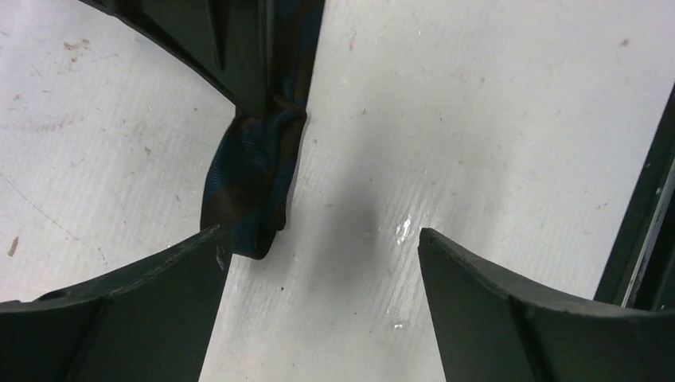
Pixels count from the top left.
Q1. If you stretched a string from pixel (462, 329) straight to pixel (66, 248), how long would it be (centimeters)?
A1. 22.8

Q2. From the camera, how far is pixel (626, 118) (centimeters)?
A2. 20.9

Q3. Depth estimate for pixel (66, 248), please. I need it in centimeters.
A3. 20.7

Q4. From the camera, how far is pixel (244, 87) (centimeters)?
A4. 17.7

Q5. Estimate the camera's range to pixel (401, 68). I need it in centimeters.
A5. 20.7

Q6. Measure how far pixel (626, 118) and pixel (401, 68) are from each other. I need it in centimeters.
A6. 14.2

